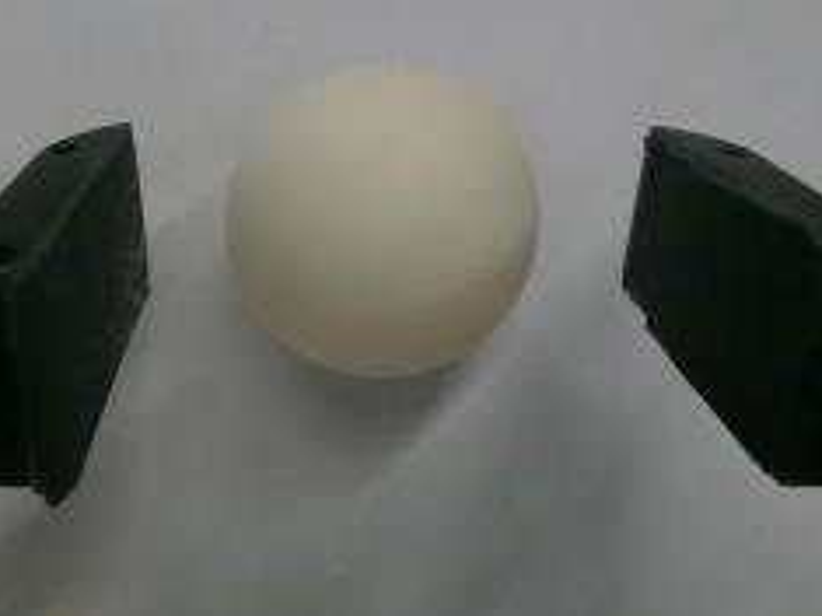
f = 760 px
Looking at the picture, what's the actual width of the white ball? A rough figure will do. 4 cm
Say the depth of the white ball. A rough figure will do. 8 cm
